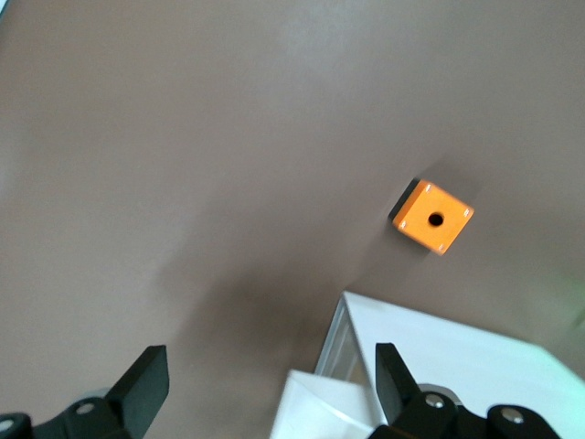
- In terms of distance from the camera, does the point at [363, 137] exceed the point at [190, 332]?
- No
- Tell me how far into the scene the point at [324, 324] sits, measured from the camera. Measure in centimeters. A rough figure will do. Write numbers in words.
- Fifty-nine centimetres
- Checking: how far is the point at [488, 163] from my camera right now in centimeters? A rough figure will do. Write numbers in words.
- Fifty-two centimetres
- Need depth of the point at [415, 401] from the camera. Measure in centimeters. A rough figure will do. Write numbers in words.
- Eleven centimetres
